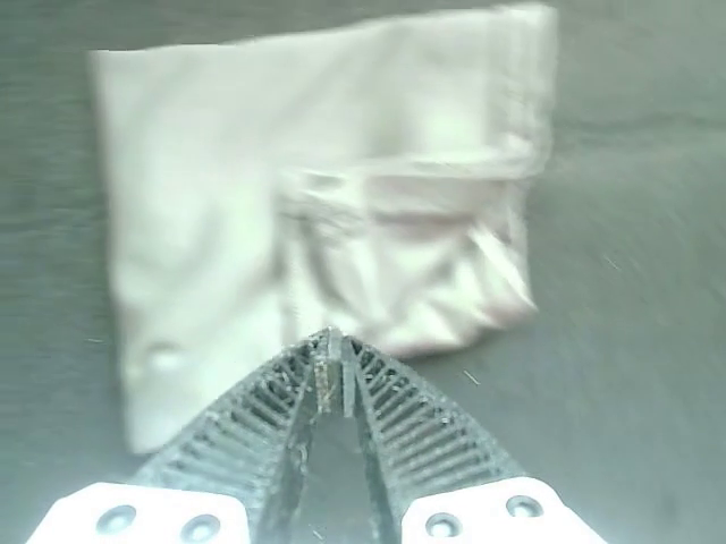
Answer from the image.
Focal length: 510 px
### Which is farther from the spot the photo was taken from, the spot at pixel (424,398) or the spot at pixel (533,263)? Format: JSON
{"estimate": "spot at pixel (533,263)"}

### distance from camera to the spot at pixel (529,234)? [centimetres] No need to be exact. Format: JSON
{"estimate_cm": 23}

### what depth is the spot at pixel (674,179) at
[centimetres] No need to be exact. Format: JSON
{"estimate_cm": 23}

